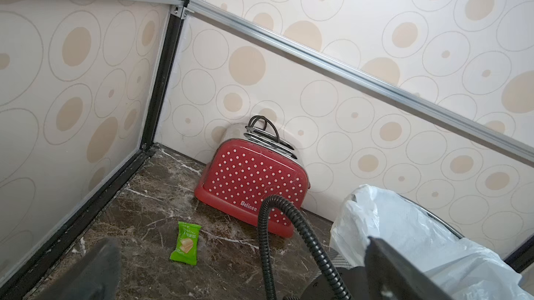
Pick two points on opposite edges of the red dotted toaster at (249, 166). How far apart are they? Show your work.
True span ≈ 24.2 cm
Endpoints: (216, 151), (305, 193)
Span in the image = √((305 - 216)² + (193 - 151)²) = 98 px
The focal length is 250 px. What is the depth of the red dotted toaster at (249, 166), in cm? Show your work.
Depth = focal length · true span / span in the image = 250 · 24.2 / 98 = 61.7 cm
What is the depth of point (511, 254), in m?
0.78
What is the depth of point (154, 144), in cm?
81.1
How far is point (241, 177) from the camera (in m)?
0.61
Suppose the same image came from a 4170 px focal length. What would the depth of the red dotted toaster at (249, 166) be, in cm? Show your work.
Depth = focal length · true span / span in the image = 4170 · 24.2 / 98 = 1029.7 cm
